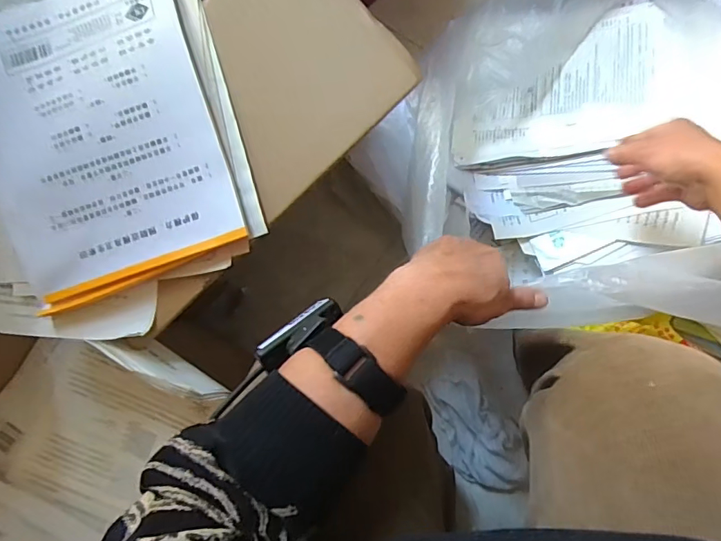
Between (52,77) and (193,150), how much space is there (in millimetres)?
151

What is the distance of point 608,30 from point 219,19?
0.515m

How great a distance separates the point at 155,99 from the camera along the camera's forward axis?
42.8cm

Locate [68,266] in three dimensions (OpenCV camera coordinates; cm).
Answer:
(-25.1, -0.3, 43.3)

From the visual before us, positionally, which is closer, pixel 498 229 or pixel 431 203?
pixel 431 203

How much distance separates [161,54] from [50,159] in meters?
0.133

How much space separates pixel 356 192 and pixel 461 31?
29.1cm

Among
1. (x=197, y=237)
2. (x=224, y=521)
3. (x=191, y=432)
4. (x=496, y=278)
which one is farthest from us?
(x=197, y=237)

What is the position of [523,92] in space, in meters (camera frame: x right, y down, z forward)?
(0.236, -0.256, 0.672)

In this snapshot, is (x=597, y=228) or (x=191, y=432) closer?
(x=191, y=432)

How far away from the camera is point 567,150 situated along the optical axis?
62.3 cm

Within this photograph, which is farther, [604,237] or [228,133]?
[604,237]

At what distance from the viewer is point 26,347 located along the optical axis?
1.742 feet

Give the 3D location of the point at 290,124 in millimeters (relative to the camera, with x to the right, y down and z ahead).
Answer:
(-60, -127, 425)

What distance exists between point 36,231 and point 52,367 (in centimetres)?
18.2

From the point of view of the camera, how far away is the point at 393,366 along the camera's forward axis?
0.302m

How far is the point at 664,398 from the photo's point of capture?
25.7 cm

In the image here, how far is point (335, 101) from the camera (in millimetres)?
420

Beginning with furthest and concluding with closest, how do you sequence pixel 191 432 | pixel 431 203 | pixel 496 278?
pixel 431 203 > pixel 496 278 > pixel 191 432

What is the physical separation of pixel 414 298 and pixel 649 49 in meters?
0.539

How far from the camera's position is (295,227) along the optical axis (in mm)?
776

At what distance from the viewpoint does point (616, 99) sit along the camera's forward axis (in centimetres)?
61.1

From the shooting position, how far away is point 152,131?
0.425 metres
